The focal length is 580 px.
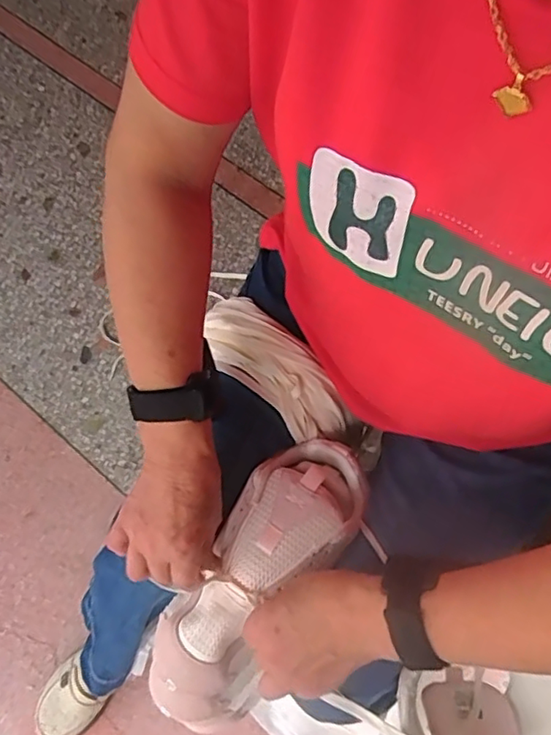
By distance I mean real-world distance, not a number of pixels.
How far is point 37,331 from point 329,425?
737mm

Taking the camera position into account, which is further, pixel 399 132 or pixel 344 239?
pixel 344 239

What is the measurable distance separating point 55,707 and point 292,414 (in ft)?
1.995

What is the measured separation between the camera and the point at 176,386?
416 mm

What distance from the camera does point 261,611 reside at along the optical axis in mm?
401

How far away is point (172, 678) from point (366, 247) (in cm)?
36.2

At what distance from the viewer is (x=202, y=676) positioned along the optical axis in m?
0.449

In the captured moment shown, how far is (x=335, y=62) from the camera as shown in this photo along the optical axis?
0.806 ft

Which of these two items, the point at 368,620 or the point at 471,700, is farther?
the point at 471,700

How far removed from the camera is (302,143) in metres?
0.285

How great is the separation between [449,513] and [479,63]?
351mm

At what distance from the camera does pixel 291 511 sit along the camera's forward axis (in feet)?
1.564

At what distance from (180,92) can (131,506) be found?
11.54 inches

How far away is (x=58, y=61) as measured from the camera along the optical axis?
4.671ft

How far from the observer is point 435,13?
0.694ft

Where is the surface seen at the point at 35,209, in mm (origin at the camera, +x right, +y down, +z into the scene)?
(-499, -329, 1211)

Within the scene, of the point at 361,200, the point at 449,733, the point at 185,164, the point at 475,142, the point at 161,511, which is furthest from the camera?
the point at 449,733

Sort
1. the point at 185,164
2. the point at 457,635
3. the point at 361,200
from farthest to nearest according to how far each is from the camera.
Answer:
the point at 185,164 → the point at 457,635 → the point at 361,200

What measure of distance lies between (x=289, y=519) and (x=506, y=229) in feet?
0.993

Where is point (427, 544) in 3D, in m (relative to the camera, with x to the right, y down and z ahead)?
(0.120, 0.140, 0.462)

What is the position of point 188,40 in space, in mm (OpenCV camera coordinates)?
(-45, -167, 298)

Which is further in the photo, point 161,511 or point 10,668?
point 10,668

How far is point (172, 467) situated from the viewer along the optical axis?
1.413 feet
